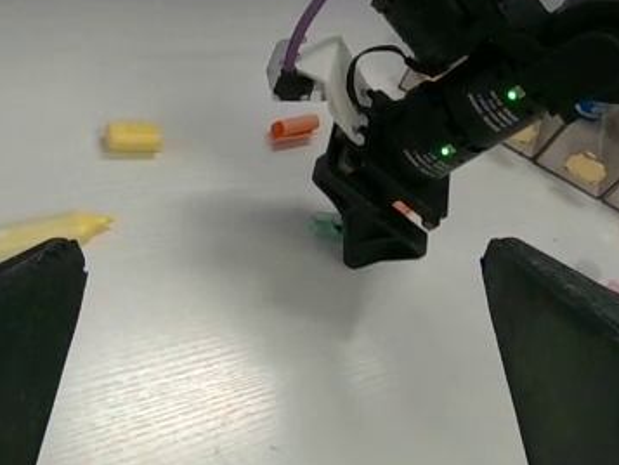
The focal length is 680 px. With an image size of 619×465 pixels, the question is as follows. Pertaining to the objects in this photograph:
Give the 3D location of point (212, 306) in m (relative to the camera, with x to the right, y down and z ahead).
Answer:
(-0.067, 0.050, 0.471)

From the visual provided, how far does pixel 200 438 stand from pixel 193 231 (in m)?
0.149

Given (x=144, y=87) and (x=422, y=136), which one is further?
(x=144, y=87)

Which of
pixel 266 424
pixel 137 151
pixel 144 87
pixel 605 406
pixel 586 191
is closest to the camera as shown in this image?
pixel 605 406

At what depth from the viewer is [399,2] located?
1.230 feet

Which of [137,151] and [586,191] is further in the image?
[586,191]

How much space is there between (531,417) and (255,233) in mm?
403

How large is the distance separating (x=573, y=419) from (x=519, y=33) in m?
0.284

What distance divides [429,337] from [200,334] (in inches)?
6.85

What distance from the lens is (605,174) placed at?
652 mm

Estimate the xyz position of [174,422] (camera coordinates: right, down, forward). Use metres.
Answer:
(-0.082, 0.114, 0.419)

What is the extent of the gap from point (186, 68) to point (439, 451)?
0.372 m

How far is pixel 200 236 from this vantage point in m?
0.499

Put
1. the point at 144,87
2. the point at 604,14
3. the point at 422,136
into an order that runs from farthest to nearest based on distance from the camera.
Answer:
1. the point at 144,87
2. the point at 422,136
3. the point at 604,14

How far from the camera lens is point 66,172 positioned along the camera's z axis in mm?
490

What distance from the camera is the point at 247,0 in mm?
672

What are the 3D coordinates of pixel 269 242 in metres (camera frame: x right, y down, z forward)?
(-0.030, 0.007, 0.517)

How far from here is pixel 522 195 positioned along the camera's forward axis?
25.49 inches

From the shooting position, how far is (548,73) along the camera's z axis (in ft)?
1.137

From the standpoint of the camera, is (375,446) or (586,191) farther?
(586,191)

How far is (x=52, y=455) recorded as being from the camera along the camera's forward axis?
38.7 centimetres

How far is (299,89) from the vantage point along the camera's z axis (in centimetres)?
41.9

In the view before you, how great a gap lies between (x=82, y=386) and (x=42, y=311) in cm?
30.4
